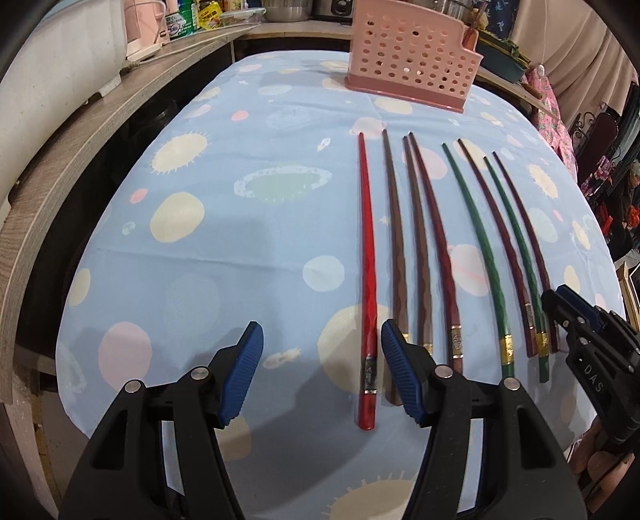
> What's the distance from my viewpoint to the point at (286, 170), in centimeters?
18.7 cm
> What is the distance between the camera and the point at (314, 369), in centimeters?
11.9 cm
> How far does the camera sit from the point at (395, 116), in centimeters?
24.3 cm
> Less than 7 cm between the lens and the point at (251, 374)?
no
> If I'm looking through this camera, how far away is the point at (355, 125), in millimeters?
225 mm
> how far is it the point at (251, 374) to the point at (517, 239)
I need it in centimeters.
22.9 cm
